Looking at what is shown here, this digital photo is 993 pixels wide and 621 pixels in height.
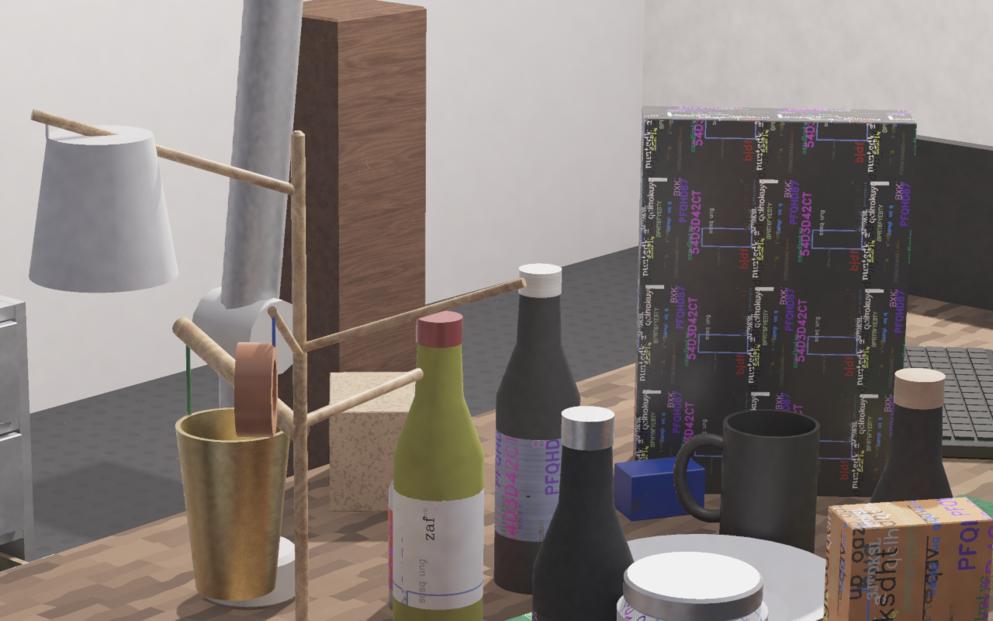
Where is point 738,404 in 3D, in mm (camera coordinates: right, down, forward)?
(190, 74, 2018)

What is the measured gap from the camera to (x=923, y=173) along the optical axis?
2.63 meters

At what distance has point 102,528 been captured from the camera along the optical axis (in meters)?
4.11

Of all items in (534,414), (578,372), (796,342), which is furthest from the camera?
(578,372)

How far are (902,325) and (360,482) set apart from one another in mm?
439

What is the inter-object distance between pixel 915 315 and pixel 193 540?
115.9 centimetres

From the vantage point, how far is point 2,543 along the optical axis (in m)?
2.90

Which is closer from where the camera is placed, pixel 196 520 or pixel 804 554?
pixel 196 520

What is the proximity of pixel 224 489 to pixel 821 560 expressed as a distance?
1.549 ft

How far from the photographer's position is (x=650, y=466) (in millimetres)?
1988

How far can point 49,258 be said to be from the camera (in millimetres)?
1424

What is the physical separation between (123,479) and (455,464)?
2765mm

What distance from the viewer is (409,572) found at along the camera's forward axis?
1681mm

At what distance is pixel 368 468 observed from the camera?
197.9 centimetres

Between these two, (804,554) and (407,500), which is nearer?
(407,500)

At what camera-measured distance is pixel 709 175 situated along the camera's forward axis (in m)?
1.97

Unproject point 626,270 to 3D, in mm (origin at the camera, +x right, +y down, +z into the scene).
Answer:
(295, -91, 5825)
